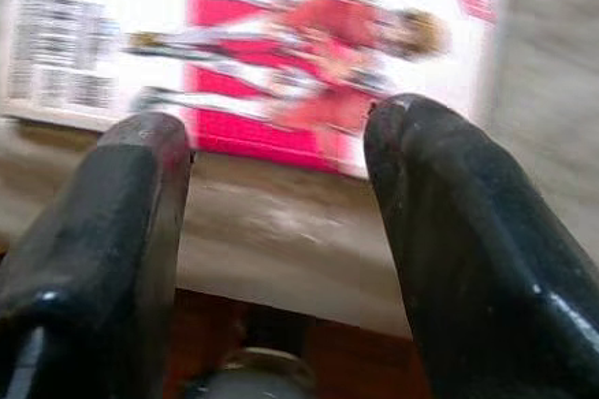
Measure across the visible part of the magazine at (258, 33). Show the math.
Real size ≈ 21.4 cm
Opposite edges: (3, 33), (495, 33)
Apparent size = 495 - 3 = 492 px
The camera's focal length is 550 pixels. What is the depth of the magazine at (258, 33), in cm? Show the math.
Distance from the camera = focal length · real size / apparent size = 550 · 21.4 / 492 = 23.9 cm
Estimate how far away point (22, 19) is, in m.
0.245
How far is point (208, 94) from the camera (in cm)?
23.3
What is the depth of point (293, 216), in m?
0.237
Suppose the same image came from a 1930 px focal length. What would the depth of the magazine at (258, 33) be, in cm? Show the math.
Distance from the camera = focal length · real size / apparent size = 1930 · 21.4 / 492 = 83.9 cm
